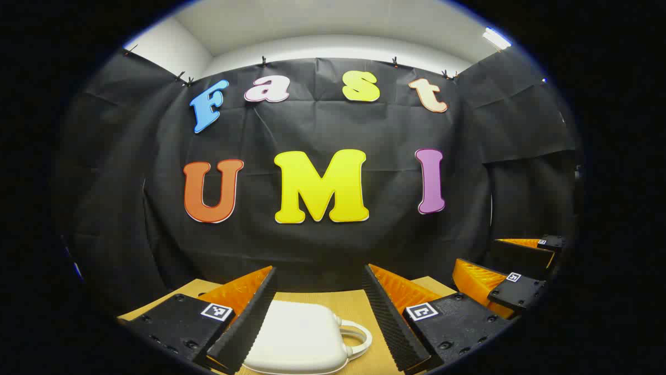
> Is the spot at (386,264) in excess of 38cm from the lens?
Yes.
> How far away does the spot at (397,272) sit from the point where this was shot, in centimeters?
58.3cm or so.
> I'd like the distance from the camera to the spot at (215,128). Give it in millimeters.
Looks like 613mm.
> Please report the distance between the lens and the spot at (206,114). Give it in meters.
0.625m.
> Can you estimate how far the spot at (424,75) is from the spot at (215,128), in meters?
That's roughly 1.189m.
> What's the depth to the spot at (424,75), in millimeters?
I'd estimate 748mm.
